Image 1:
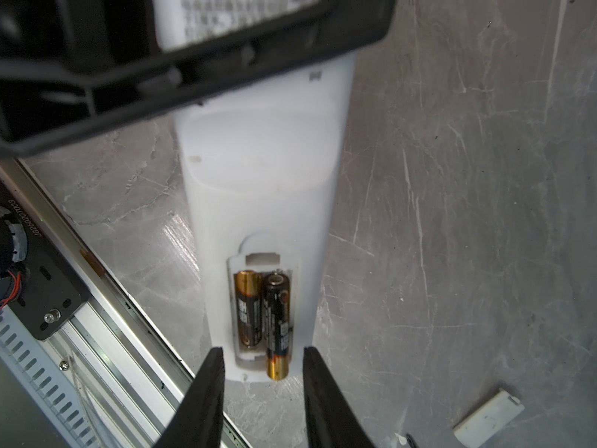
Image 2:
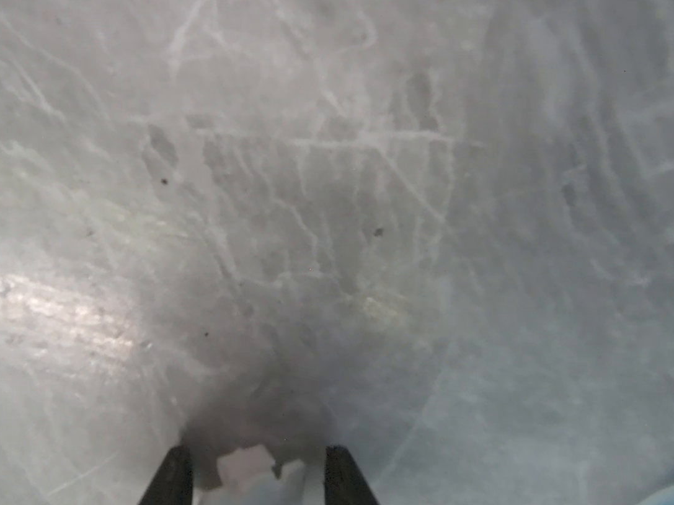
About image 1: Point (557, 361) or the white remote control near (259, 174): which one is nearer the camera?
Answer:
The white remote control near (259, 174) is closer to the camera.
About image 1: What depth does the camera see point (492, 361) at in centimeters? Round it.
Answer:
It's about 25cm away.
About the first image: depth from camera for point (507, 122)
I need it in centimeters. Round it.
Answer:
I'd say 23cm.
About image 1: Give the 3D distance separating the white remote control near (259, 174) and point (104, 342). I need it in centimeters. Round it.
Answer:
I get 28cm.
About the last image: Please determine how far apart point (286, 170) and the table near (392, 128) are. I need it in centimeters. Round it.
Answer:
I'd say 2cm.
